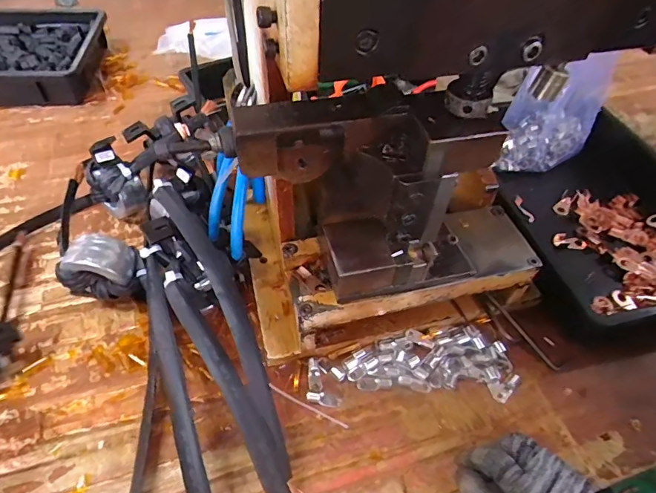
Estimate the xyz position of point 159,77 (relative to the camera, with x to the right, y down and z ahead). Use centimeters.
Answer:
(-30.3, -30.3, 76.1)

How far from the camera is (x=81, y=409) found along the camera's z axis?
1.271ft

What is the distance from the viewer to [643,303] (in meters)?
0.466

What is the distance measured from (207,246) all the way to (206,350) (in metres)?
0.098

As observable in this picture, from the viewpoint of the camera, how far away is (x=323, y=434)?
380 mm

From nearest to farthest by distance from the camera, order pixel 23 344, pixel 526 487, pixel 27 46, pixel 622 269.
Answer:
pixel 526 487 → pixel 23 344 → pixel 622 269 → pixel 27 46

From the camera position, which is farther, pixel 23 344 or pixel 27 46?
pixel 27 46

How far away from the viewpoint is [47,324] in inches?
17.33

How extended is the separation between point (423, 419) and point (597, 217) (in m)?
0.369

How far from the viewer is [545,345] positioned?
439 millimetres

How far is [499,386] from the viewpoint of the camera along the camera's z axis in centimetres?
41.0

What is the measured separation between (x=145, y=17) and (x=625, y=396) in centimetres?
107.4

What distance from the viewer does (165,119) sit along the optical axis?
0.568 meters

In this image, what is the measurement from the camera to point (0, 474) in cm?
34.8

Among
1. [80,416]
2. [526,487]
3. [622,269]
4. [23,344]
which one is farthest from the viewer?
[622,269]

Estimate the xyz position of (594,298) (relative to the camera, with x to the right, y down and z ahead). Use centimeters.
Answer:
(29.7, 5.8, 47.2)

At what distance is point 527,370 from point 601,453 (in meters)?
0.087

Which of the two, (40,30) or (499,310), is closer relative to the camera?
(499,310)

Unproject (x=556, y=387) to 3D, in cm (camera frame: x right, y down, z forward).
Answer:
(22.3, 13.7, 41.2)

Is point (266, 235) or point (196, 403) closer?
point (196, 403)

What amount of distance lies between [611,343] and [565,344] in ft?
0.132

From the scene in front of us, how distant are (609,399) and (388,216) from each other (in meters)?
0.302

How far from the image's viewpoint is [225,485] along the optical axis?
0.351 m
